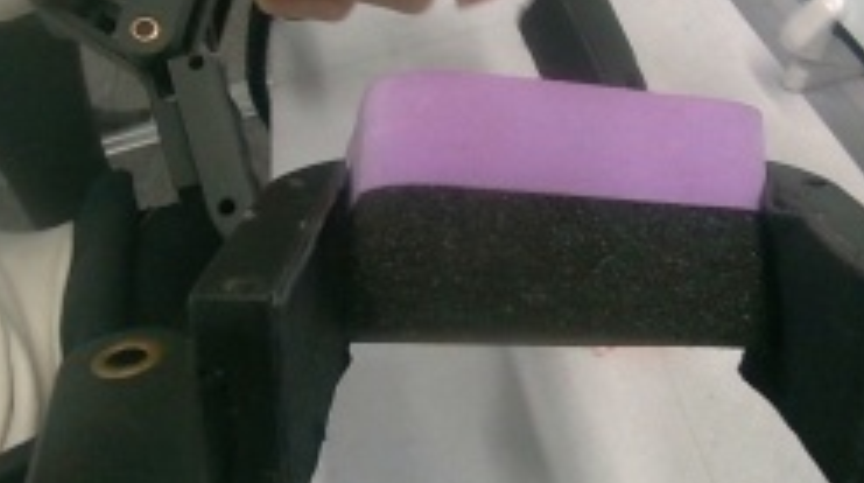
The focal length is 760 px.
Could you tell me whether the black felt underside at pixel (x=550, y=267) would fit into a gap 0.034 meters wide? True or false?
true
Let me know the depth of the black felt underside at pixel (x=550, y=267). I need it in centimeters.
The black felt underside at pixel (x=550, y=267) lies at roughly 8.7 centimeters from the camera.
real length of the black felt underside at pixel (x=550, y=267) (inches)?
A ruler laid along the black felt underside at pixel (x=550, y=267) would read about 1.9 inches.
